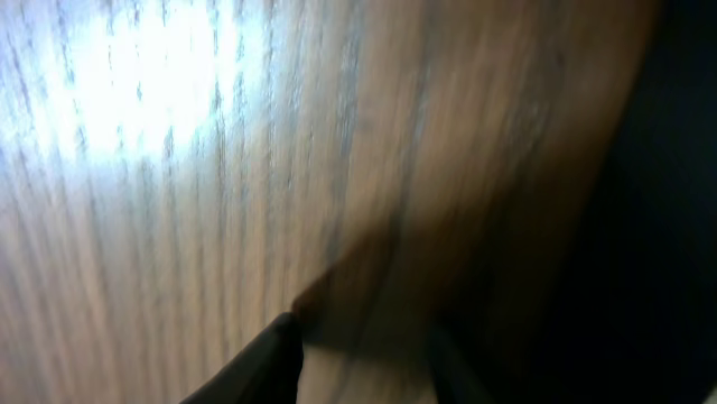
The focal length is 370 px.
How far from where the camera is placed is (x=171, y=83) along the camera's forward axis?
71 millimetres

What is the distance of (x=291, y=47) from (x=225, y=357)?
0.083 m

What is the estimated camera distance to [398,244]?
78 millimetres

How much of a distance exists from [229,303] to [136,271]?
0.078 ft

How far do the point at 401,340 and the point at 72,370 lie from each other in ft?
0.320

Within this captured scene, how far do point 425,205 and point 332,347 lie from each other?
0.046 m

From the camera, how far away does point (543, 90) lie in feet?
0.212

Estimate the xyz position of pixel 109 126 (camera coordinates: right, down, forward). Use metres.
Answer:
(-0.052, -0.016, 0.074)

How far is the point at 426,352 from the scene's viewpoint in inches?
3.59

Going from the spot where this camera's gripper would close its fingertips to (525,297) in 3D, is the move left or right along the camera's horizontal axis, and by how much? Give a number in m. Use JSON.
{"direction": "right", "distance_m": 0.038}

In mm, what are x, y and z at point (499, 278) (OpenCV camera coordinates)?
(30, 17, 80)

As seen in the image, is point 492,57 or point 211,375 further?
point 211,375

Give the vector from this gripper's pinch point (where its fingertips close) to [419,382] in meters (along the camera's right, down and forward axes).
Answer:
(0.016, 0.014, 0.001)

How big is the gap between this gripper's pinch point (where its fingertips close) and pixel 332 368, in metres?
0.012

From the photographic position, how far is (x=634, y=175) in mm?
67

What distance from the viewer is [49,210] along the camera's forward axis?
0.270 feet

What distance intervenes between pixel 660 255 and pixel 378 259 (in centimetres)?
5.4

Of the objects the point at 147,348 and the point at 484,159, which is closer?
the point at 484,159

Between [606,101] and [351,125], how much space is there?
0.154ft

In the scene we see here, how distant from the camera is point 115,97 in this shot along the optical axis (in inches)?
2.83

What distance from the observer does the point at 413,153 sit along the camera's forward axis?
0.230ft

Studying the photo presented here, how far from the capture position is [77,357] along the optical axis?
0.103 metres

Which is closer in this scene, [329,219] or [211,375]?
[329,219]

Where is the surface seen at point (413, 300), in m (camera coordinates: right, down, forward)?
(0.012, 0.022, 0.084)
